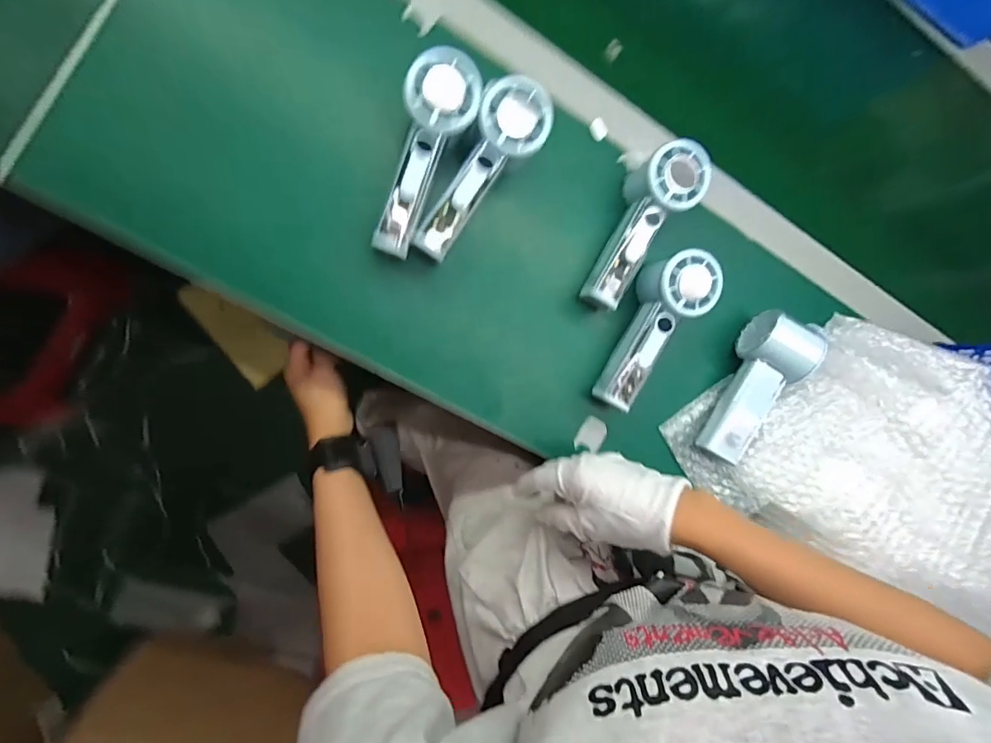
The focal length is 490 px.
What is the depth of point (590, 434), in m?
0.47
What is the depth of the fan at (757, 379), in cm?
48.5
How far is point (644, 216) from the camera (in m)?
0.43
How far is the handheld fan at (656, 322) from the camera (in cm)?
45.4
